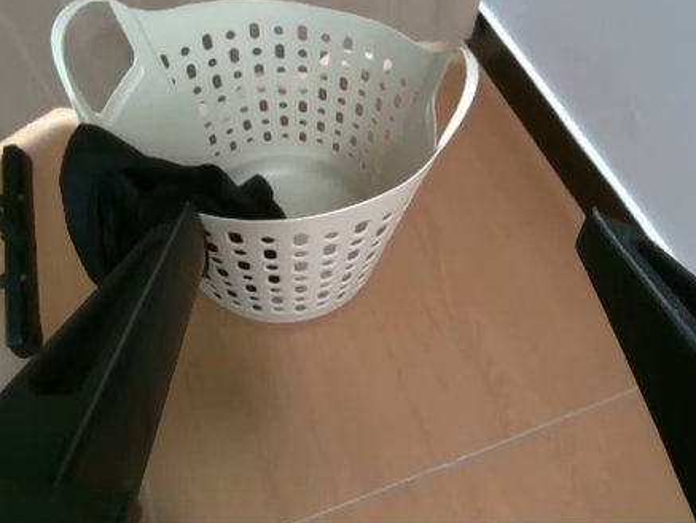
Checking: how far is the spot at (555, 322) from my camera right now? 0.854 m or so.
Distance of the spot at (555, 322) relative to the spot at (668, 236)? Roughly 0.234 m in a straight line.
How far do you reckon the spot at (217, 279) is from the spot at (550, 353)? Best guess: 0.530 m.
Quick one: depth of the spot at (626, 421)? 0.768 m, roughly.
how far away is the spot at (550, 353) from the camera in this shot Roughly 0.822 m.
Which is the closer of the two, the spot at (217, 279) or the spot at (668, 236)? The spot at (217, 279) is nearer.
